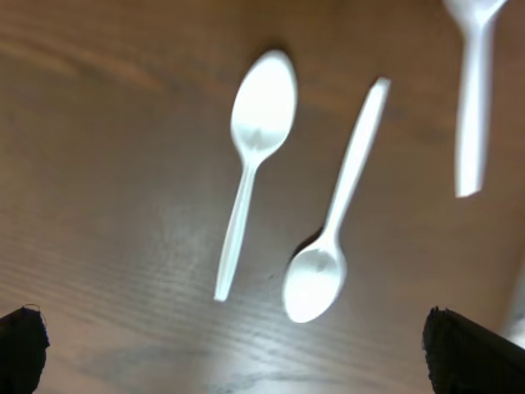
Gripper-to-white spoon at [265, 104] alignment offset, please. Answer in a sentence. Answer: 0.9 inches to the right and 0.3 inches up should do it.
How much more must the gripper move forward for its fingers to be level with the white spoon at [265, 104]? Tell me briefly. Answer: Around 7.0 inches forward.
